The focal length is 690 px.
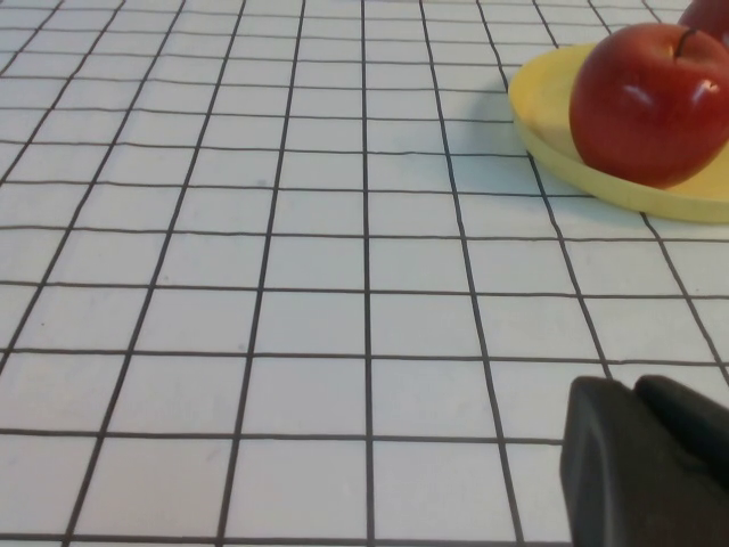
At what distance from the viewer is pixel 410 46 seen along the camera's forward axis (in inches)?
20.29

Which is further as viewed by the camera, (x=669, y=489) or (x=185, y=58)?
(x=185, y=58)

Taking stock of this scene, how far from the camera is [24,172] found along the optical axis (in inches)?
14.87

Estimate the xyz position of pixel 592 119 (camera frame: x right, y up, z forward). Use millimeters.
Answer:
(117, 86, 352)

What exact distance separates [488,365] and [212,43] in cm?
34.7

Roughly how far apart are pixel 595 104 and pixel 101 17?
0.386 m

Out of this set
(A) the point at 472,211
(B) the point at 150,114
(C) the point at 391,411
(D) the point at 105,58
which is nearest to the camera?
(C) the point at 391,411

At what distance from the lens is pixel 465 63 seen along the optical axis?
1.627ft

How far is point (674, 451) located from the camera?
3.34 inches

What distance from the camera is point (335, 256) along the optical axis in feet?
1.091

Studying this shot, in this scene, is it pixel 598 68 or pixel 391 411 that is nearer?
pixel 391 411

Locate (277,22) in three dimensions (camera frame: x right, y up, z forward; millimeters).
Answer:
(-65, 208, 541)

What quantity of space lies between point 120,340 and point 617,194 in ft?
0.822

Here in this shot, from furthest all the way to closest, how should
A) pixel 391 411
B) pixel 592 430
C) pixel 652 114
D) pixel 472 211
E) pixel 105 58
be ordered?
pixel 105 58 > pixel 472 211 > pixel 652 114 > pixel 391 411 > pixel 592 430

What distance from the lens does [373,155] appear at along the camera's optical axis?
0.401 metres

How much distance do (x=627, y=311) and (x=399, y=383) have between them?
0.112 metres

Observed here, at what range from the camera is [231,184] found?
376 millimetres

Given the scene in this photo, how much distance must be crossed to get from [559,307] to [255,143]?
203 millimetres

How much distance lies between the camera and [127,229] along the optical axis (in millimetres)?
344

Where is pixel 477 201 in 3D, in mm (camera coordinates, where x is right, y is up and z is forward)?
(63, 47, 370)

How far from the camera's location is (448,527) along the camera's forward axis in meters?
0.230

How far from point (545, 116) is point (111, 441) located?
0.317 meters

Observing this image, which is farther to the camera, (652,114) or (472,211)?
(472,211)
